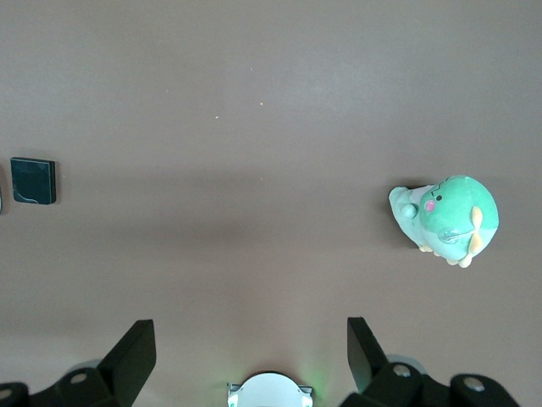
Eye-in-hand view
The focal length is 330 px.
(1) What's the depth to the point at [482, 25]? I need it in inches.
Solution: 21.5in from the camera.
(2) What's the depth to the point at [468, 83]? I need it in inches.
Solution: 22.3in from the camera.
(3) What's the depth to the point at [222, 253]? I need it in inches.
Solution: 25.7in from the camera.
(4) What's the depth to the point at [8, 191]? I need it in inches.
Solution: 24.7in from the camera.
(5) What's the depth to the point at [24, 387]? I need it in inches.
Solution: 3.9in from the camera.
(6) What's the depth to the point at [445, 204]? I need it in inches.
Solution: 18.1in from the camera.
